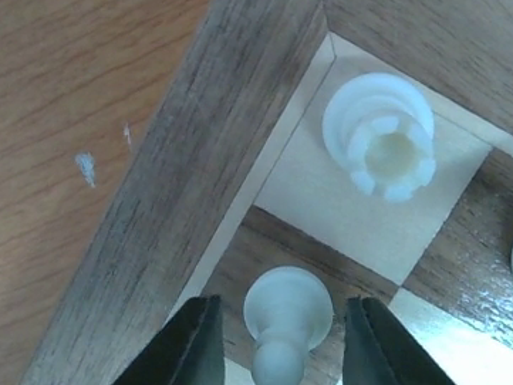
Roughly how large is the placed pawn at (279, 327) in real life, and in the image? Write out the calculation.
True span ~ 2.0 cm
Edge pixels: (253, 375), (309, 273)
Span in the image = sqrt((309 - 253)**2 + (375 - 273)**2) = 116 px
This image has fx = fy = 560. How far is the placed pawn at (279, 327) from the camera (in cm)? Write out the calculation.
Distance from the camera = focal length * true span / span in the image = 560 * 2.0 / 116 = 9.7 cm
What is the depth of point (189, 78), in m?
0.10
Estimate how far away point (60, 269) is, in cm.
13.4
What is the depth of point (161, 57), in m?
0.12
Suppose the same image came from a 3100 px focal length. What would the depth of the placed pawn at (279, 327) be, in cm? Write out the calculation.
Distance from the camera = focal length * true span / span in the image = 3100 * 2.0 / 116 = 53.4 cm
